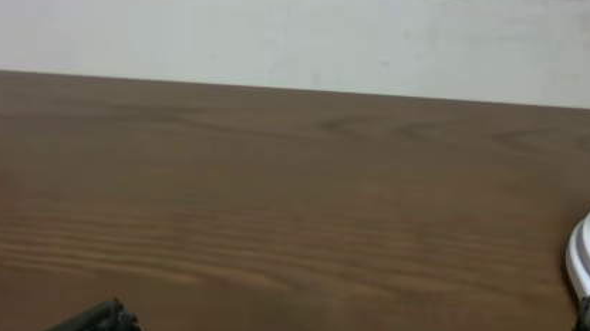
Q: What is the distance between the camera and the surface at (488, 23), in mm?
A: 536 mm.
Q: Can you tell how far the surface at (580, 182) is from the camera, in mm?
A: 422 mm.
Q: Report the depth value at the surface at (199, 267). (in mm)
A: 340 mm.
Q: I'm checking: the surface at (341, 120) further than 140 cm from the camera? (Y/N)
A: N.
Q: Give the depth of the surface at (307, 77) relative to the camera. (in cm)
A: 60.9 cm.
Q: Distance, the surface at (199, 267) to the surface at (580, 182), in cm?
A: 36.2 cm.
